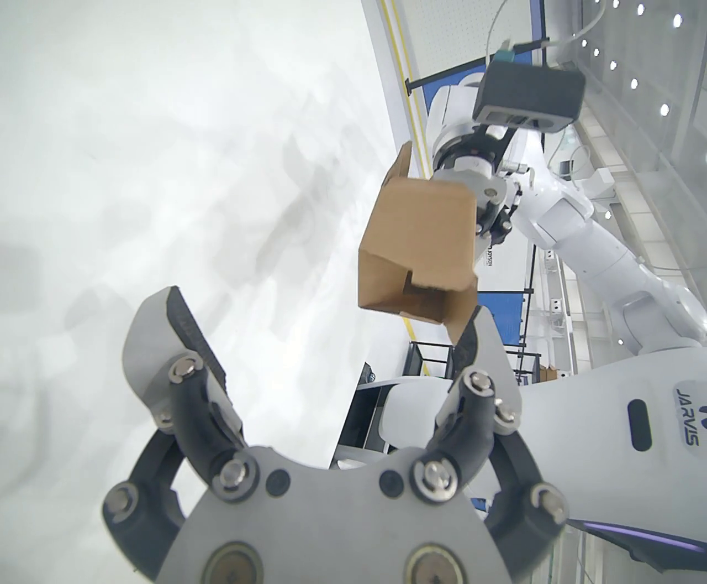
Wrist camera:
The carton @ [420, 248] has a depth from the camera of 0.18m.
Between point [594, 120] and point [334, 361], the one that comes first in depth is point [334, 361].
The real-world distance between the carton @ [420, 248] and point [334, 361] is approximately 0.28m.
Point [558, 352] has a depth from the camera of 4.00m.
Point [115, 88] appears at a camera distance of 0.16m.
